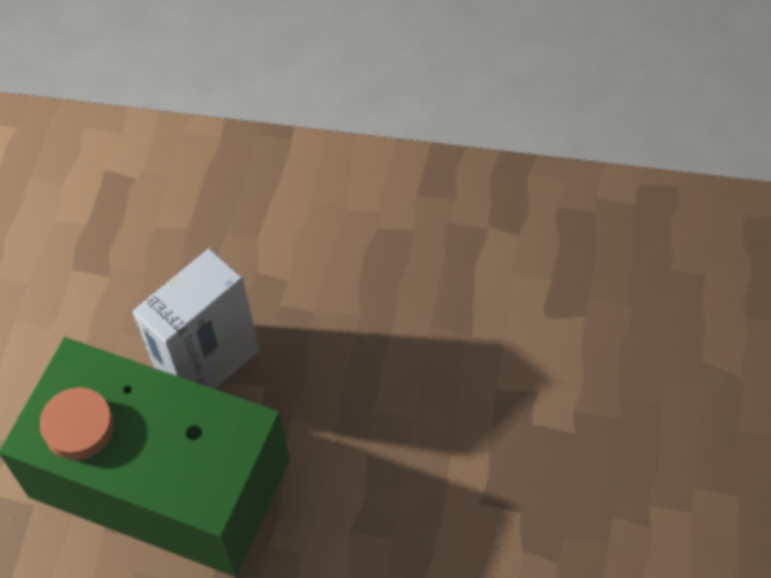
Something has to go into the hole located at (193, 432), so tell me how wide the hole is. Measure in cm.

1.0 cm

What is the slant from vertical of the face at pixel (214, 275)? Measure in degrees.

90°

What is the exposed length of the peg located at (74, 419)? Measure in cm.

1.1 cm

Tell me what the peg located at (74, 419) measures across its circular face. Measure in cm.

3.9 cm

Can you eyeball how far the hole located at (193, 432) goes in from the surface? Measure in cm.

0.7 cm

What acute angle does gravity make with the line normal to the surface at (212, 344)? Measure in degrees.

90°

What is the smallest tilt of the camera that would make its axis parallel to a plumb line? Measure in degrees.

31°

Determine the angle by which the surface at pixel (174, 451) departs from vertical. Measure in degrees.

90°

